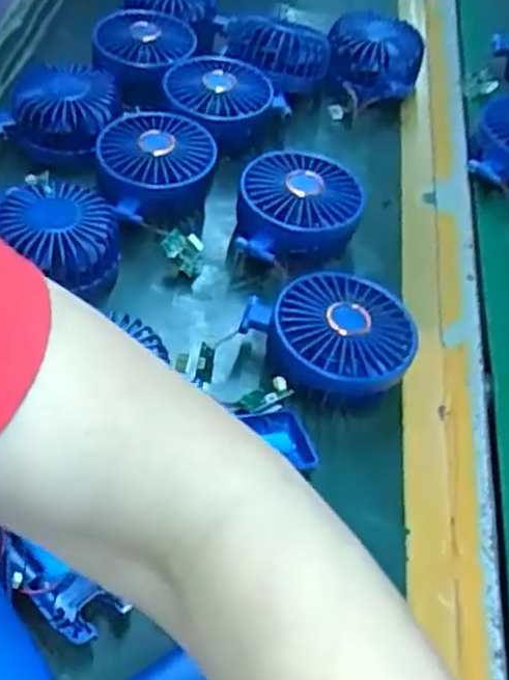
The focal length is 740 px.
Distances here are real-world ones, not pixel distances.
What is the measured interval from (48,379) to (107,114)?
1.389 ft

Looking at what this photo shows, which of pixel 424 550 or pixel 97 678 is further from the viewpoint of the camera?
pixel 424 550

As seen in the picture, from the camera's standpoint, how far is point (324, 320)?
46.8cm

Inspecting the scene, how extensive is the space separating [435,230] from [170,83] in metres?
0.235

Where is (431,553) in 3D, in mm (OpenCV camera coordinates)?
(97, 122, 427)

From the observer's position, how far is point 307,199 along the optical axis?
52.7cm

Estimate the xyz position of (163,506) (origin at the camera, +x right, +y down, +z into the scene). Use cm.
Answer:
(-2.6, 4.8, 20.7)

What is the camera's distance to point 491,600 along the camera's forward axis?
41.7 cm

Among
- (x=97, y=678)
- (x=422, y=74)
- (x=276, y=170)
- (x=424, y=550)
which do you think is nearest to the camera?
(x=97, y=678)

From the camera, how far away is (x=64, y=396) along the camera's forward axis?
0.632ft

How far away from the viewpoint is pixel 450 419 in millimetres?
486

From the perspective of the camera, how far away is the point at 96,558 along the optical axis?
0.736ft

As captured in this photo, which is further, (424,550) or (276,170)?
(276,170)

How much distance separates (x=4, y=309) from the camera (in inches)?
7.41

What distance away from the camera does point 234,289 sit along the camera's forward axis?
1.785ft

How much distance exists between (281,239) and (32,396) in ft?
1.153

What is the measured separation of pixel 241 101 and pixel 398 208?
14.7 centimetres

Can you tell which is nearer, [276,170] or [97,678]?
[97,678]

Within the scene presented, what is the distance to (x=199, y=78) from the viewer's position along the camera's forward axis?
0.612 metres

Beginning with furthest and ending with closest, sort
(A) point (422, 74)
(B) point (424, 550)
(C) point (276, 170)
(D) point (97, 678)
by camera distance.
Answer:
(A) point (422, 74)
(C) point (276, 170)
(B) point (424, 550)
(D) point (97, 678)

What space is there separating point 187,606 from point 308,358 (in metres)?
0.247

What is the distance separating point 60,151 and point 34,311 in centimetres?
41.2

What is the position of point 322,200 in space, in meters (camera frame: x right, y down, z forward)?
(0.043, -0.092, 0.539)
